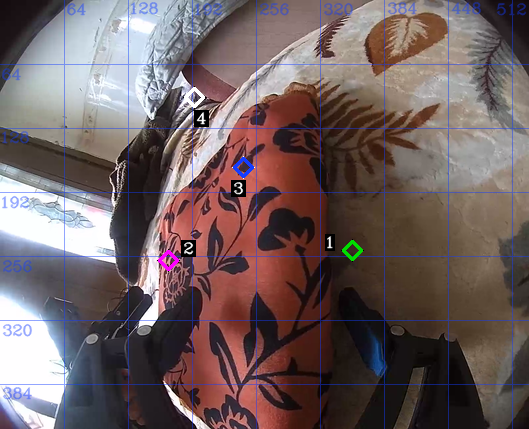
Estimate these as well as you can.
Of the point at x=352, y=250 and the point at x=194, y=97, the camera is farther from the point at x=194, y=97.
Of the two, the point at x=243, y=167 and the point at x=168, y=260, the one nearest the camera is the point at x=243, y=167.
